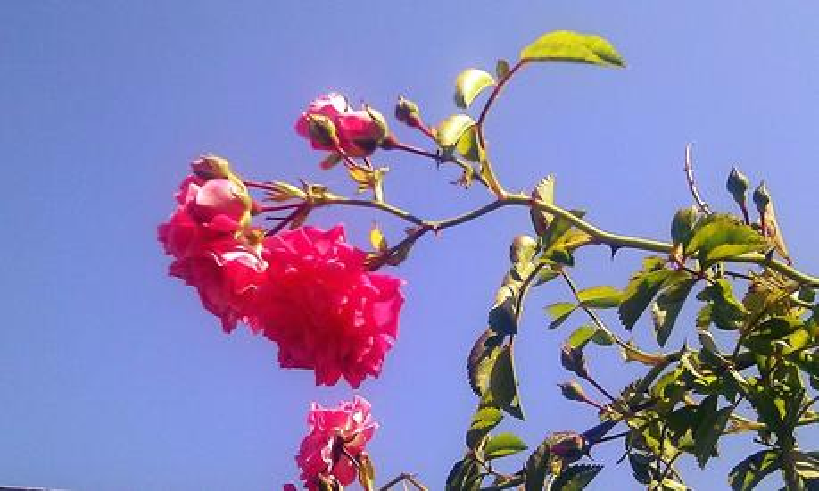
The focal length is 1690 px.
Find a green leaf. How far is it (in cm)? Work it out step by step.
Location: (573, 49)
Endpoints: (525, 47), (621, 58)
Span in pixels = sqrt((621 - 525)**2 + (58 - 47)**2) = 97 px
Real span ~ 3.4 cm
Distance = focal length * real span / span in pixels = 1690 * 3.4 / 97 = 59.2 cm
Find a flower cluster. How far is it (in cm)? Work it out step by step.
Location: (281, 279)
Endpoints: (177, 200), (386, 352)
Span in pixels = sqrt((386 - 177)**2 + (352 - 200)**2) = 258 px
Real span ~ 8.9 cm
Distance = focal length * real span / span in pixels = 1690 * 8.9 / 258 = 58.3 cm
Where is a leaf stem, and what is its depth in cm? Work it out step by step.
Location: (693, 183)
Endpoints: (686, 145), (705, 213)
Span in pixels = sqrt((705 - 686)**2 + (213 - 145)**2) = 71 px
Real span ~ 2.9 cm
Distance = focal length * real span / span in pixels = 1690 * 2.9 / 71 = 69.0 cm
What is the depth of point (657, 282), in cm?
62.9
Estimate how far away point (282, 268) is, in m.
0.580
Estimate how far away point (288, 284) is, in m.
0.582
